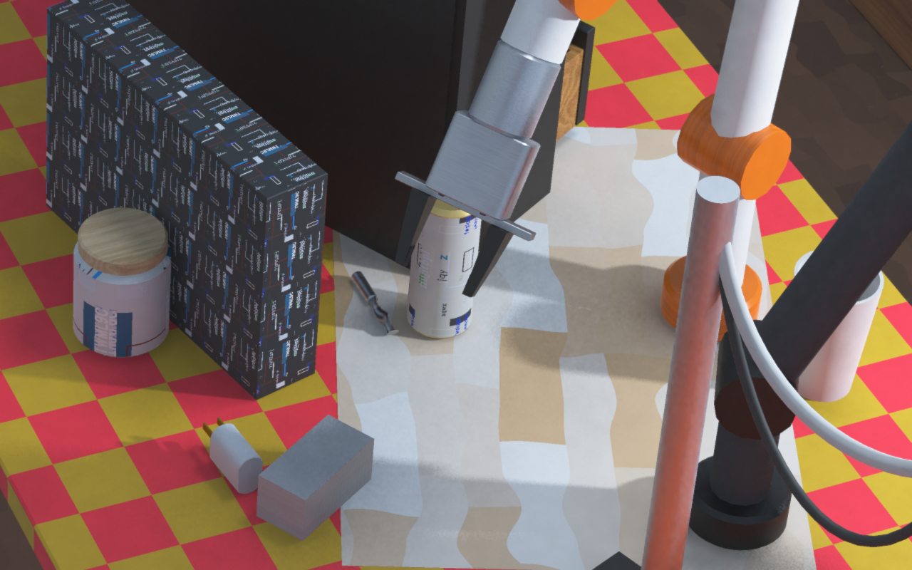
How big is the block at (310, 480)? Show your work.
Real size ≈ 10.2 cm
Edge pixels: (265, 521), (363, 433)
Apparent size = sqrt((363 - 265)^2 + (521 - 433)^2) = 132 px
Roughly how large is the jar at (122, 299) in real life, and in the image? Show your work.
Real size ≈ 12.0 cm
Edge pixels: (122, 207), (122, 357)
Apparent size = 357 - 207 = 150 px
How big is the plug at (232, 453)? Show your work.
Real size ≈ 5.3 cm
Edge pixels: (214, 431), (257, 485)
Apparent size = sqrt((257 - 214)^2 + (485 - 431)^2) = 69 px
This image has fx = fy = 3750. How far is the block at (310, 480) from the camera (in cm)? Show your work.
Distance = focal length * real size / apparent size = 3750 * 10.2 / 132 = 289.8 cm
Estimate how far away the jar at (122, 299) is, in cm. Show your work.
Distance = focal length * real size / apparent size = 3750 * 12.0 / 150 = 300.0 cm
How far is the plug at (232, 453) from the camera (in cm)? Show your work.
Distance = focal length * real size / apparent size = 3750 * 5.3 / 69 = 288.0 cm
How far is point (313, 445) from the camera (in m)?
2.878
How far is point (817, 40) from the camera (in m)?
4.856
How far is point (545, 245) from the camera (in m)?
3.156
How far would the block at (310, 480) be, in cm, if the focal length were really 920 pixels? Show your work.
Distance = focal length * real size / apparent size = 920 * 10.2 / 132 = 71.1 cm
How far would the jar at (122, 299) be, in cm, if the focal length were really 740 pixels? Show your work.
Distance = focal length * real size / apparent size = 740 * 12.0 / 150 = 59.2 cm
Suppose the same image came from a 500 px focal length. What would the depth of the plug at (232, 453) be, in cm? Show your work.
Distance = focal length * real size / apparent size = 500 * 5.3 / 69 = 38.4 cm
